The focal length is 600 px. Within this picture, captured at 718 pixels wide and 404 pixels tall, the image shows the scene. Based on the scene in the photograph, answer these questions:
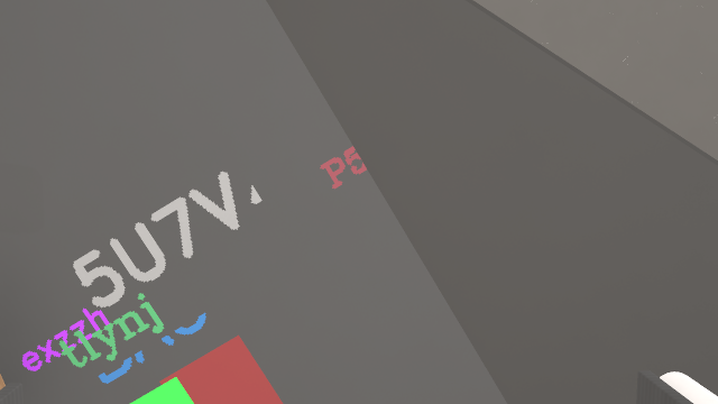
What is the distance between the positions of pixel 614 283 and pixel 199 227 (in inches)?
6.16

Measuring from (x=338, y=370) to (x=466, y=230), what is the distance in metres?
0.072

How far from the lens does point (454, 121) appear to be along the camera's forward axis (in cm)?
21.6

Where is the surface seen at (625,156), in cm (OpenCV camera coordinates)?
(9.7, -1.7, 21.7)

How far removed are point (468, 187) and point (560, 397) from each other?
89mm

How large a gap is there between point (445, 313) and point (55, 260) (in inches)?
5.82

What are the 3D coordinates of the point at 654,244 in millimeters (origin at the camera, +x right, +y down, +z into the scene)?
(110, 16, 222)

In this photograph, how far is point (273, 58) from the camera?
21.3cm

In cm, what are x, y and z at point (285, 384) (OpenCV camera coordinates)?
(-2.8, 7.0, 22.9)

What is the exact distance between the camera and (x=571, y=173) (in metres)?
0.218

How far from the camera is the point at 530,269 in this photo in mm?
223

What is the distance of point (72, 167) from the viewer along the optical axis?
0.219m

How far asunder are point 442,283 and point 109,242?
12.5 centimetres

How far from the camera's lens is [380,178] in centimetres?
21.9

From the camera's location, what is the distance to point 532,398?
230mm

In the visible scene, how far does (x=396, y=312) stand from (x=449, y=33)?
104 millimetres

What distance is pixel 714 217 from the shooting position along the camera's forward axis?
0.722 ft

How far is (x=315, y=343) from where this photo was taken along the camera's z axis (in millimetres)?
227
